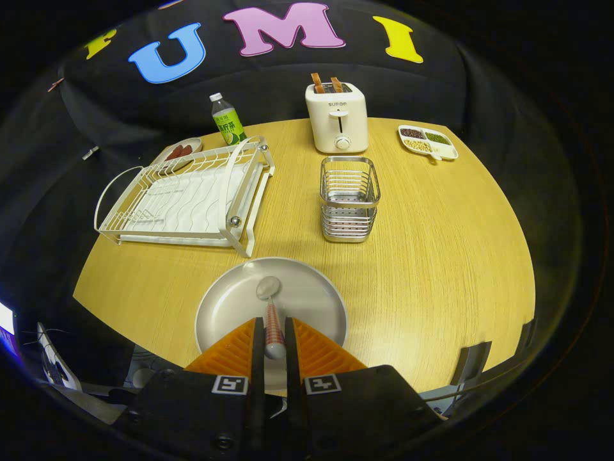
### From the camera's viewpoint, is the white toaster at (337, 118) closer in than the green-labelled bottle at (227, 120)? Write 1 for yes and 0 for no.
1

### Which is farther from the spot the photo was taken from, the spoon at (269, 289) or the divided snack tray at (428, 141)?
The divided snack tray.

### Which has the larger distance to the camera, the spot at (116, 296) or the spot at (343, 356)?
The spot at (116, 296).

